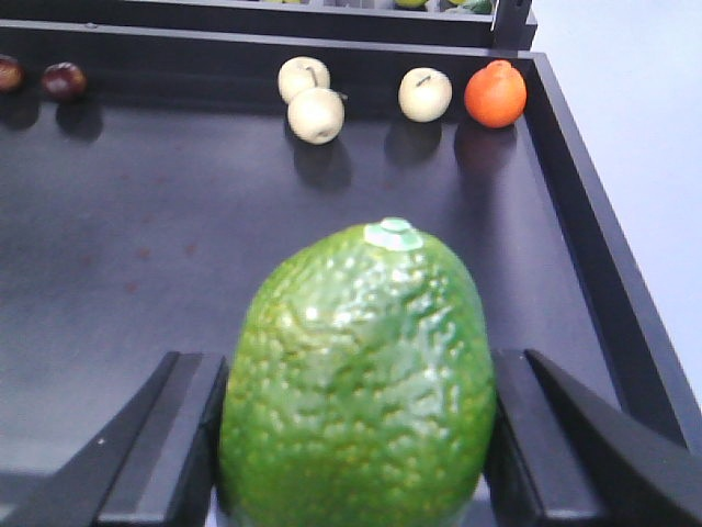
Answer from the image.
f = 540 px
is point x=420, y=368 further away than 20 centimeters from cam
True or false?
false
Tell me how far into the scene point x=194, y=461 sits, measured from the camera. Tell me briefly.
Approximately 8.5 centimeters.
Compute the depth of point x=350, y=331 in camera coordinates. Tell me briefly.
9.7 centimeters or so.
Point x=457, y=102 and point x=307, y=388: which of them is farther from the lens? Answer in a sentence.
Point x=457, y=102 is further.
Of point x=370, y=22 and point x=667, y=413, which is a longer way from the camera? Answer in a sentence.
Point x=370, y=22 is the farther one.
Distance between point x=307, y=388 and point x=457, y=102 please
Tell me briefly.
About 89.0 centimeters apart.
